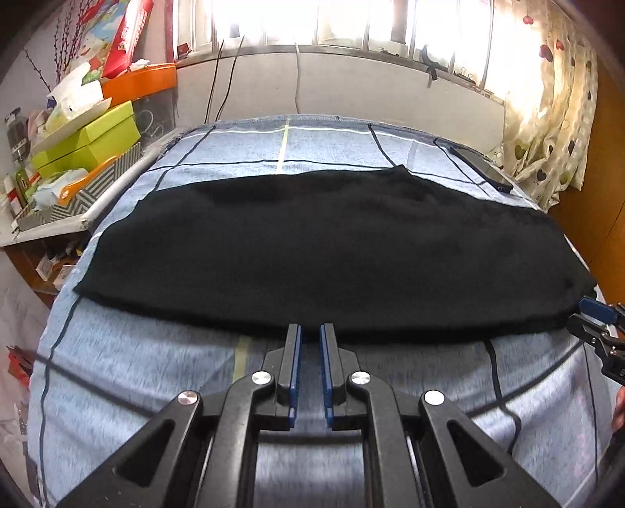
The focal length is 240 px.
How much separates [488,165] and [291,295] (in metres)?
0.51

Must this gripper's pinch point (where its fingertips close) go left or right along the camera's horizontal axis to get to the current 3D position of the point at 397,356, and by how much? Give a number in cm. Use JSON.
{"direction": "right", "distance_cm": 5.3}

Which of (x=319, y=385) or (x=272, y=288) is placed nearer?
(x=319, y=385)

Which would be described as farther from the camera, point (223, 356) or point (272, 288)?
point (272, 288)

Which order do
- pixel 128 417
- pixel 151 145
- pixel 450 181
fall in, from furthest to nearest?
pixel 151 145, pixel 450 181, pixel 128 417

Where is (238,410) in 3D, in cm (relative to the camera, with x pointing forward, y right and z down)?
(6.0, -2.1, 4.2)

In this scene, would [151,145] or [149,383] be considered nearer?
[149,383]

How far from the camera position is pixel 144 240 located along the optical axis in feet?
0.56

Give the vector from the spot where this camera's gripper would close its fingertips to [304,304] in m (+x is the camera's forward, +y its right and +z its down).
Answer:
(0.018, -0.002, -0.012)

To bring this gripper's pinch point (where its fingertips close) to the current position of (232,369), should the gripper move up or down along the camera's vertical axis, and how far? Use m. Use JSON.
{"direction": "down", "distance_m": 0.021}

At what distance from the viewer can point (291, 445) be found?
0.312 feet

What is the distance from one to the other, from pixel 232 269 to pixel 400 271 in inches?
4.85

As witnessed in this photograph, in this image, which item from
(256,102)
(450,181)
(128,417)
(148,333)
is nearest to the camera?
(128,417)

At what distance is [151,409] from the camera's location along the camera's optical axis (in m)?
0.10

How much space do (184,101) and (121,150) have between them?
1.023 ft

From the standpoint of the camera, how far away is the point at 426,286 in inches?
6.40

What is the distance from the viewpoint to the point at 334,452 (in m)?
0.09

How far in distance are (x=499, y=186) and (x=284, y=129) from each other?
419mm

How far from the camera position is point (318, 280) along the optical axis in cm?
16.3

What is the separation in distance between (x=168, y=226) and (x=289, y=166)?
0.561 feet

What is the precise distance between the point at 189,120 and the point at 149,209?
56.1 centimetres

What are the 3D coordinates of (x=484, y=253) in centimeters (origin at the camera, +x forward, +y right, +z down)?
(19.0, 17.4, -1.5)

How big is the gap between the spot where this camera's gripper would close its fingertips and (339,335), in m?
0.02

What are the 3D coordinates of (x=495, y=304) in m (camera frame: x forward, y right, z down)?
(0.147, 0.148, 0.029)

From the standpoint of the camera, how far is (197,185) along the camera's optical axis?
233mm

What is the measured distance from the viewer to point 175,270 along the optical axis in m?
0.16

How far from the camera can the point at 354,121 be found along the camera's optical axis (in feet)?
1.34
